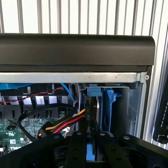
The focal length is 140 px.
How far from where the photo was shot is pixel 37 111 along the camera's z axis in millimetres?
216

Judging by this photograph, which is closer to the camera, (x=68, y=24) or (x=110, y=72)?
(x=110, y=72)

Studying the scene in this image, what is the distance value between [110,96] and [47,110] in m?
0.109

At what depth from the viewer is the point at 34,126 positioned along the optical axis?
310mm

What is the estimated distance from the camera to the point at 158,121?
34.8cm

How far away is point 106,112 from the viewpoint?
0.682 feet

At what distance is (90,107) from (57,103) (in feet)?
0.231

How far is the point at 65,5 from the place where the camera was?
0.282m

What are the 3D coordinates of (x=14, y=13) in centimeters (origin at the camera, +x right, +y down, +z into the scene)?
(-14.3, -14.6, 27.6)

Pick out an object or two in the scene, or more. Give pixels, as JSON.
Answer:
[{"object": "disk", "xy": [91, 155]}]

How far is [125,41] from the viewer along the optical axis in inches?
5.59

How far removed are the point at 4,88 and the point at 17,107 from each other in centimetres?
8.4

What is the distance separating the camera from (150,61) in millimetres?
145

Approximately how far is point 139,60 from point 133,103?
0.063 meters

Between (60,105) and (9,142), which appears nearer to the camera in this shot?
(60,105)

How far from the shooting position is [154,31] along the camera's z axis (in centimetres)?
31.3

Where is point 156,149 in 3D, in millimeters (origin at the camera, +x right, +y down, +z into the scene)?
(46, 41, 88)

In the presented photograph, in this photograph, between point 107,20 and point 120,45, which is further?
point 107,20
